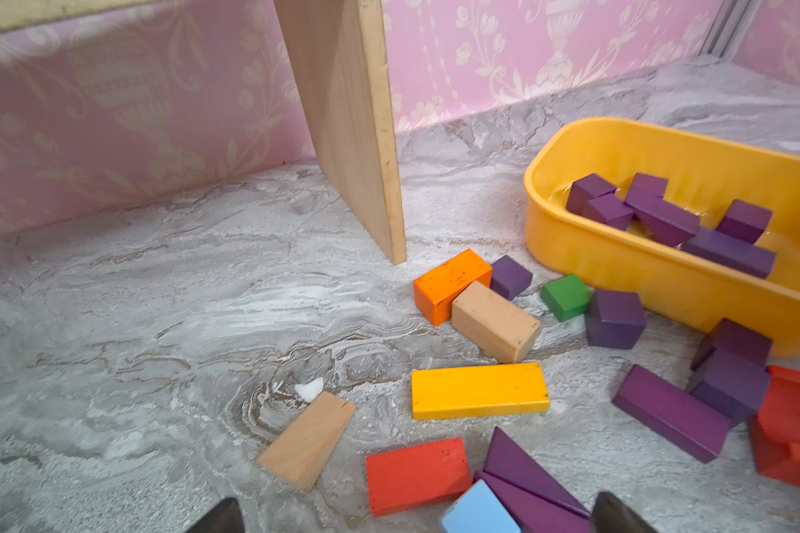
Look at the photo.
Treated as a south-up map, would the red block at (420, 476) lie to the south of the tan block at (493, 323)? no
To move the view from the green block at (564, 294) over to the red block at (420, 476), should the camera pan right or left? left
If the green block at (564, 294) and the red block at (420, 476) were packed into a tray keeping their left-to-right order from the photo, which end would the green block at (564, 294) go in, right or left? right
